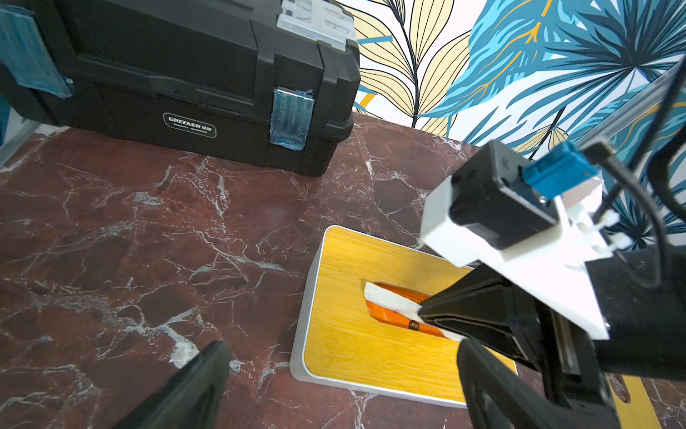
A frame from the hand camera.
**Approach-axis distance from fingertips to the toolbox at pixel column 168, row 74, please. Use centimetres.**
23.1 centimetres ahead.

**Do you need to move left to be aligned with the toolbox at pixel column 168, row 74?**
Yes.

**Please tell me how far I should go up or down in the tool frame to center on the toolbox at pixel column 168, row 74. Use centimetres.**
Go 9.7 centimetres up.

